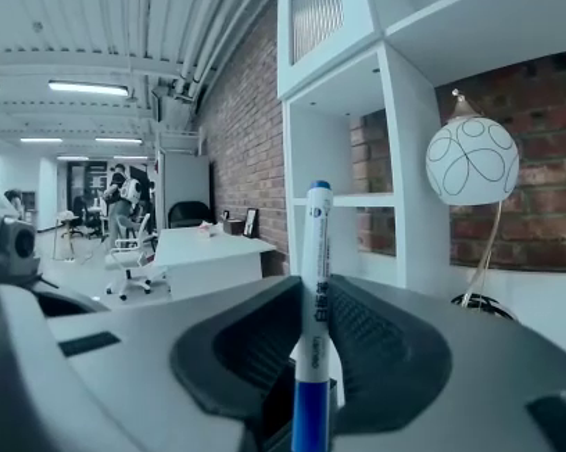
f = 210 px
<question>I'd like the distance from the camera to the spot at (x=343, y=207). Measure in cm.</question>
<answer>Approximately 55.7 centimetres.</answer>
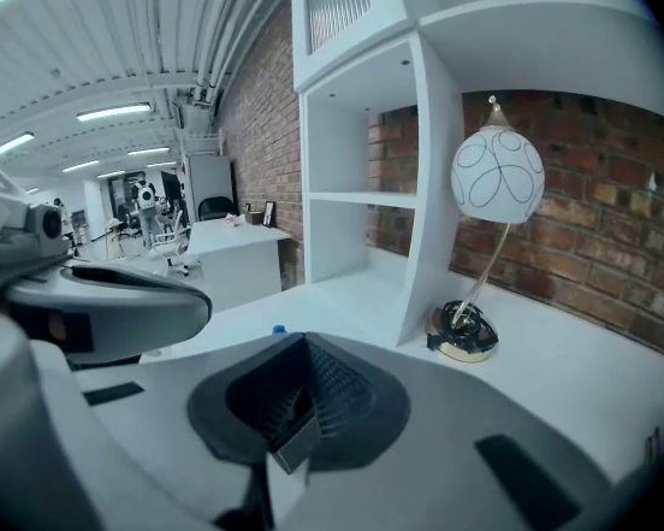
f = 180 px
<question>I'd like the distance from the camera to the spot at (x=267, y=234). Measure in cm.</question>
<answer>Approximately 112.2 centimetres.</answer>
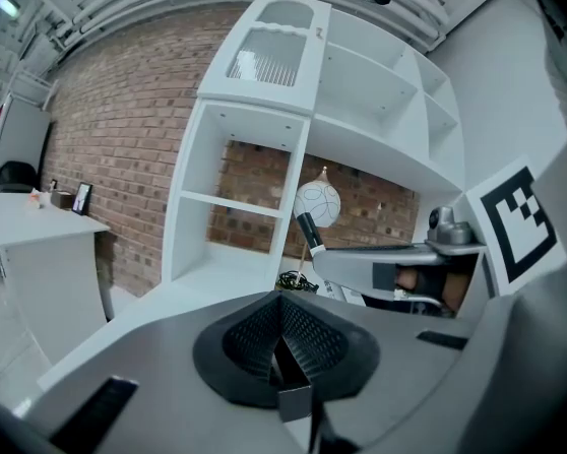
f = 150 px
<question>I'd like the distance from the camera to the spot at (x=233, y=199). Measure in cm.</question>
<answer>Approximately 62.1 centimetres.</answer>
